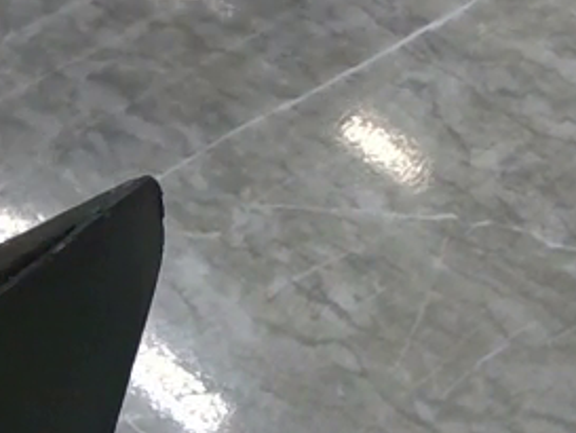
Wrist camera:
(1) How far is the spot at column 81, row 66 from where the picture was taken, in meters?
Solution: Roughly 0.420 m.
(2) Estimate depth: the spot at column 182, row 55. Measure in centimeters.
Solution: Roughly 40.8 cm.
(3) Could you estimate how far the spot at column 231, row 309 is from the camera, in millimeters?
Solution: Roughly 379 mm.
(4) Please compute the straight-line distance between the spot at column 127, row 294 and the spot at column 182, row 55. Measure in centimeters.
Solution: Roughly 28.2 cm.
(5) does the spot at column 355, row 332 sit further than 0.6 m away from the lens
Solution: No.
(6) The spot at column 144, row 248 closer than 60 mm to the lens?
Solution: No.
